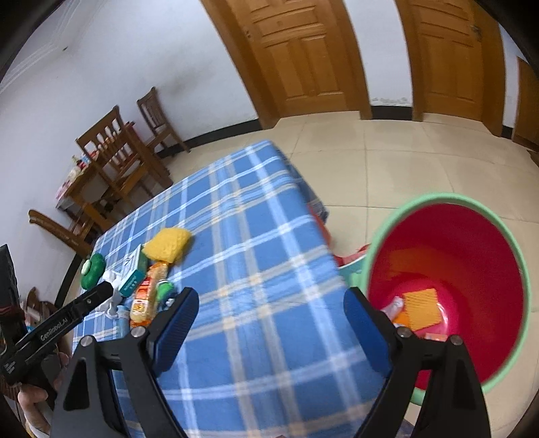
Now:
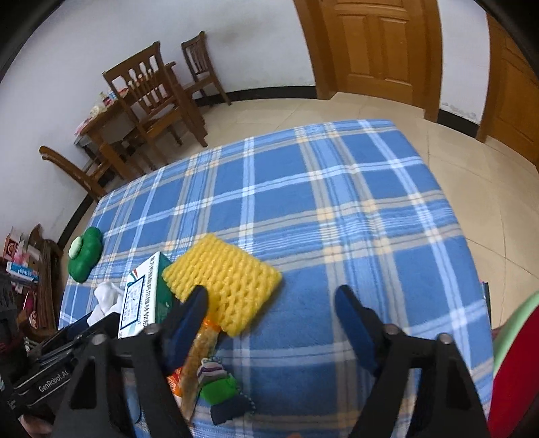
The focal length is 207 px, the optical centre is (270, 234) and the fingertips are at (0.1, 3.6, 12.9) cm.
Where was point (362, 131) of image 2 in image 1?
[245, 154]
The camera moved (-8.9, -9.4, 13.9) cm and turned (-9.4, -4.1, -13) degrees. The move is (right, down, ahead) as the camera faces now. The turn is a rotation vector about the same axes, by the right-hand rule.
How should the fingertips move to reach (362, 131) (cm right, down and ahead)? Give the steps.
Match in image 1: (245, 154)
Lens distortion: too large to triangulate
Depth by eye: about 21.1 cm
Right of the camera: about 11.3 cm
Down from the camera: about -12.5 cm
Offset = (right, down, depth) - fingertips = (11.3, -12.5, 21.1) - (0.1, 3.6, 12.9) = (11.2, -16.1, 8.2) cm
Between the fingers? no
